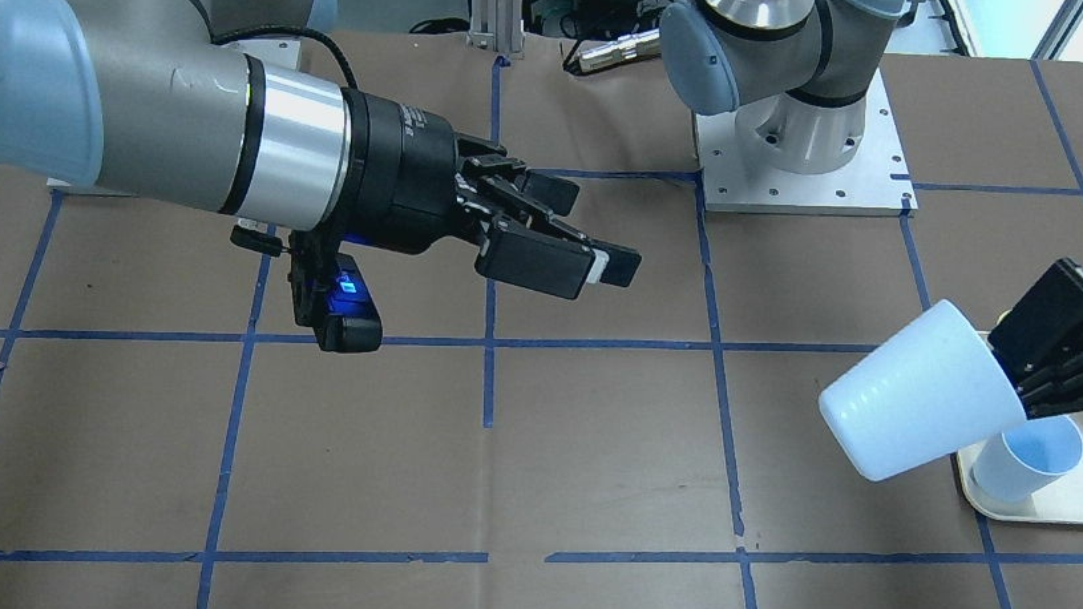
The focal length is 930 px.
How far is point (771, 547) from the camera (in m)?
0.87
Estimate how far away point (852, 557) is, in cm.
86.7
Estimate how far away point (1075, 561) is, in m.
0.87
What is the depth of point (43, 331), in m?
0.95
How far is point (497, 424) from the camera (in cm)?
91.8
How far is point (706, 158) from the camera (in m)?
1.10
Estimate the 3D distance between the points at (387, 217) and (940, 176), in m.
0.87
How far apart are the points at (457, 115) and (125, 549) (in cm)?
63.4
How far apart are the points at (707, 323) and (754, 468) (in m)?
0.17
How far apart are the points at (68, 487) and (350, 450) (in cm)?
26.0
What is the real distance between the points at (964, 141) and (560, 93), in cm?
50.6
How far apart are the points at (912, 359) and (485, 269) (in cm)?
22.4
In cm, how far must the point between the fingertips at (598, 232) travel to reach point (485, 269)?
12.0
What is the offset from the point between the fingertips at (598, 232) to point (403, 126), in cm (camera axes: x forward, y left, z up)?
-10.4, 10.2, 3.1
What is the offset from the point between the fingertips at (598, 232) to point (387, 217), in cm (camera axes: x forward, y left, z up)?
-9.9, 11.1, -1.3
